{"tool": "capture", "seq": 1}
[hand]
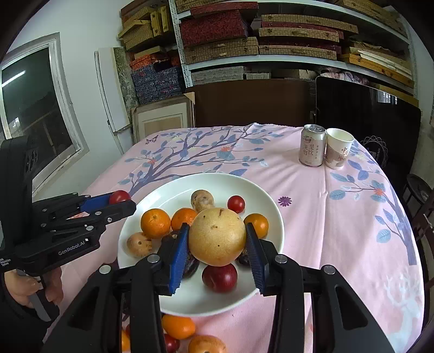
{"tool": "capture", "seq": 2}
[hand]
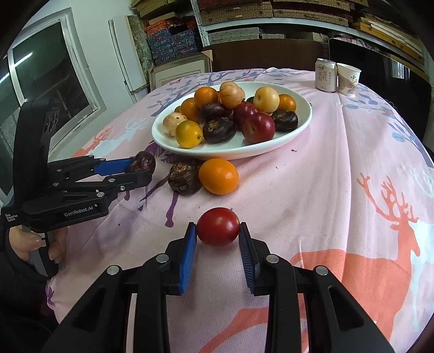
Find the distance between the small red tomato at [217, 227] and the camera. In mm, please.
107 millimeters.
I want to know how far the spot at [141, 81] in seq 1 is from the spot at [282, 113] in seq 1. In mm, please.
1287 millimeters.
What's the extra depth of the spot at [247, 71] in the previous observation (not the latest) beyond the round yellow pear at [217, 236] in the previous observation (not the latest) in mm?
904 millimeters.
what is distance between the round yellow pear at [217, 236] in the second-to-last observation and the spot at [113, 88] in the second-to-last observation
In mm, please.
1627 millimeters.
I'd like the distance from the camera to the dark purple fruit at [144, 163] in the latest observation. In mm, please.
175 millimeters.
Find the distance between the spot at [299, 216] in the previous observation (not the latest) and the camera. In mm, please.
258 millimeters.
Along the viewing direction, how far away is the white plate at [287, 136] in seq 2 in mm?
160 millimeters.
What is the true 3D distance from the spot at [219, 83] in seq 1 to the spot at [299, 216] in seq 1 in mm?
1101 millimeters.
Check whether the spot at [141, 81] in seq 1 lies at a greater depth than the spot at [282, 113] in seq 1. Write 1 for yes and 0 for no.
1
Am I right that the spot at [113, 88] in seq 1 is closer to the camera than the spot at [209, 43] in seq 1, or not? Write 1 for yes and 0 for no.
0
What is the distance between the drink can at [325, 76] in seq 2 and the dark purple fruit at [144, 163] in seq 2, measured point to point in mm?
461 millimeters.
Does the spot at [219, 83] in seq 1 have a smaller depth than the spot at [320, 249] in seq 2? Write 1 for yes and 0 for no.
0
